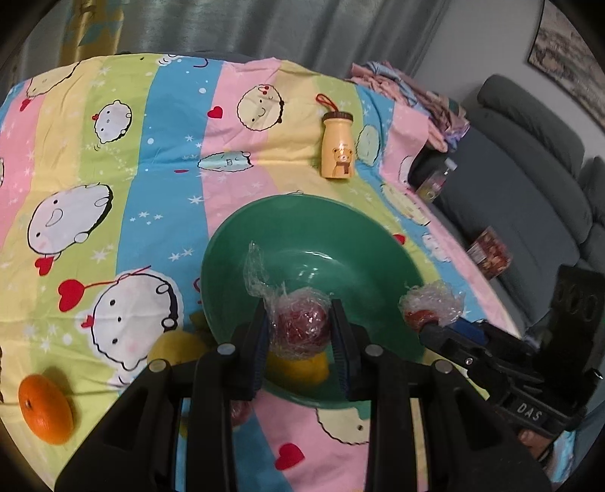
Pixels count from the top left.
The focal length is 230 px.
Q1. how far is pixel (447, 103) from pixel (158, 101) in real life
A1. 103.2 centimeters

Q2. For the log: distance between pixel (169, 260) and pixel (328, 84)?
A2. 47.9 centimeters

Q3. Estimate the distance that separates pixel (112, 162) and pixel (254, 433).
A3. 44.6 centimeters

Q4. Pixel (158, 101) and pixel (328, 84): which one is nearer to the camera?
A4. pixel (158, 101)

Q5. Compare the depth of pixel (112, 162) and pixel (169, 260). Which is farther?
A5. pixel (112, 162)

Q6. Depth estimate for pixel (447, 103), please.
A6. 70.8 centimeters

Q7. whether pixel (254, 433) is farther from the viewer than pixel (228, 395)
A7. yes

